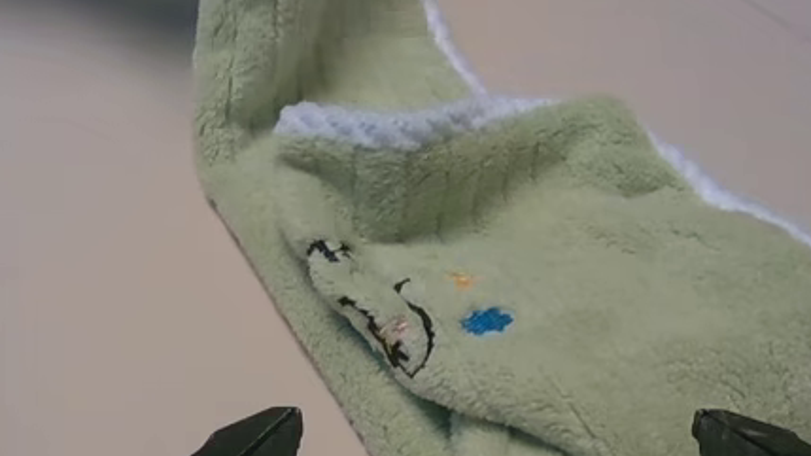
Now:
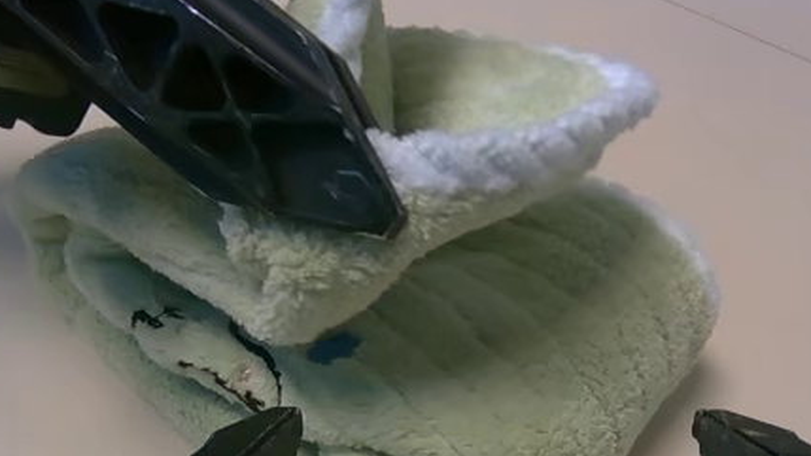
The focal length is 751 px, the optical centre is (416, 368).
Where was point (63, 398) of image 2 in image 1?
[217, 339]
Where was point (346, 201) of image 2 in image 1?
moved
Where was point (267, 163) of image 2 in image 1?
moved
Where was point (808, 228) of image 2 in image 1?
out of view
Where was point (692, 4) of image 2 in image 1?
out of view
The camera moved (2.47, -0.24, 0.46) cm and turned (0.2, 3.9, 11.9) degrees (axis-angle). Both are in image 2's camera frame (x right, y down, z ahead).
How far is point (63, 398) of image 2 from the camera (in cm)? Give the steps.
In image 1: (217, 339)
Lens distortion: small
Corrected for the turn = (217, 339) rotated by (-0.2, -3.9, -11.9) degrees = (160, 389)
Shift in x = 160 - 63 = 97 px
Pixels from centre = 160 - 416 = -256 px
Depth = (focal length * move right - pixels from centre * move ahead) / shift = (751 * 2.47 - (-256) * 0.46) / 97 = (1854.97 - (-117.76)) / 97 = 1972.73 / 97 = 20.3 cm
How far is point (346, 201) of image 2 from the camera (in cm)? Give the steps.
In image 1: it moved, so can't triangulate
Depth ≈ 12.8 cm
